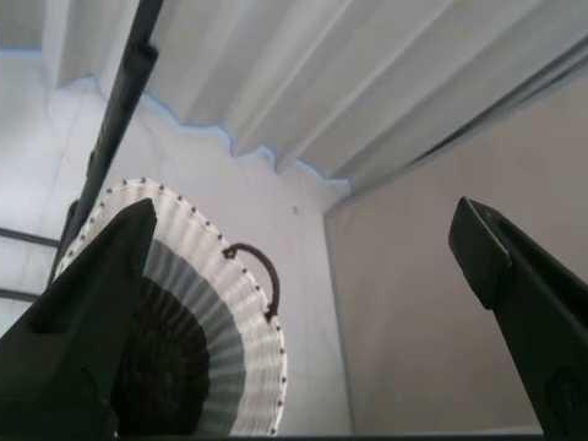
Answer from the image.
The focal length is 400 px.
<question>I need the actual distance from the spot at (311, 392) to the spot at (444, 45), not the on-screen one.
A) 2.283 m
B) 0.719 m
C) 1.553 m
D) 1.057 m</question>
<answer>D) 1.057 m</answer>
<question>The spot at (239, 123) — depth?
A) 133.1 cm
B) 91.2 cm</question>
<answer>A) 133.1 cm</answer>
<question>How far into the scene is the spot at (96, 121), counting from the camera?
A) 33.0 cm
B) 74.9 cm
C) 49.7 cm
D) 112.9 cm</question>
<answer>D) 112.9 cm</answer>
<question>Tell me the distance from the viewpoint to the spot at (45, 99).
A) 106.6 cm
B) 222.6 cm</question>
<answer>A) 106.6 cm</answer>
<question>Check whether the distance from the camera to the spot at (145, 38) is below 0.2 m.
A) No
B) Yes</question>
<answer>A) No</answer>
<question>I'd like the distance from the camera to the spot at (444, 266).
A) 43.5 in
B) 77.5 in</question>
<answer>A) 43.5 in</answer>
